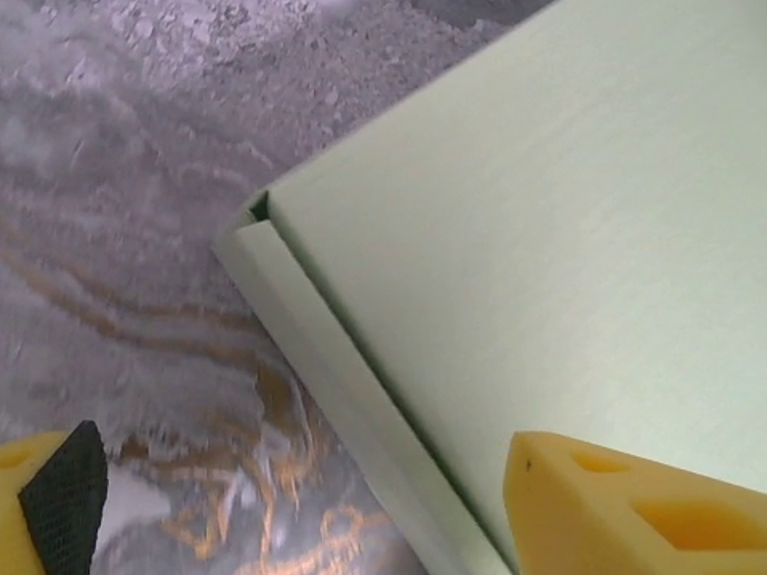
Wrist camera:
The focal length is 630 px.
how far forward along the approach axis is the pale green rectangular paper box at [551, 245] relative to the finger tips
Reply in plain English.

Measured along the approach axis, the fingertips are short of the pale green rectangular paper box by 3.3 cm.

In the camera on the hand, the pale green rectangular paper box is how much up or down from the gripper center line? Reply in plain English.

Seen from the wrist camera, the pale green rectangular paper box sits off the gripper axis vertically, at 2.0 cm up.

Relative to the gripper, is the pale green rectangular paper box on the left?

No

